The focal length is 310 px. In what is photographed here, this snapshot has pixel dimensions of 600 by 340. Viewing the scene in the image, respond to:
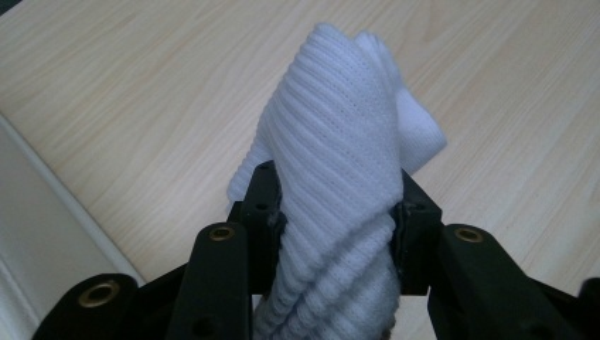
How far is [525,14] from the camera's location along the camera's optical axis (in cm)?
28.0

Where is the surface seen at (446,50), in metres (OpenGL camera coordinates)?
(0.131, 0.108, -0.274)

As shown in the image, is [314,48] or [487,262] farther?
[314,48]

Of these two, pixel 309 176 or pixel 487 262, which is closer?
pixel 487 262

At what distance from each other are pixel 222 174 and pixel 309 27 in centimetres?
16.1

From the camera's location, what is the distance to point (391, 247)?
85 mm

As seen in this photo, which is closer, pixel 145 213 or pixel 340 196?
pixel 340 196

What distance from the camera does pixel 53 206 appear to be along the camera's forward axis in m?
0.246

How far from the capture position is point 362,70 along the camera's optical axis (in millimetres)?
87

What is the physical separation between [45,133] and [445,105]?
1.155ft

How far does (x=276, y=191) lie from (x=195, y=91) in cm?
22.2

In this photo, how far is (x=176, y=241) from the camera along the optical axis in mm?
238

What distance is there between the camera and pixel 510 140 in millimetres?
245

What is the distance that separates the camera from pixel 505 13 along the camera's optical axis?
282mm

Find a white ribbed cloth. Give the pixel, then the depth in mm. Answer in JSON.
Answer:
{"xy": [347, 156], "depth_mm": 83}

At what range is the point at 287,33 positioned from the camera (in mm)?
290

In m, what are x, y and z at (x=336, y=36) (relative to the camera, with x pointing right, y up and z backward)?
(0.010, 0.039, -0.089)

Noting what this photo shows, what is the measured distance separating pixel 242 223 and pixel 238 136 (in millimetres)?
191
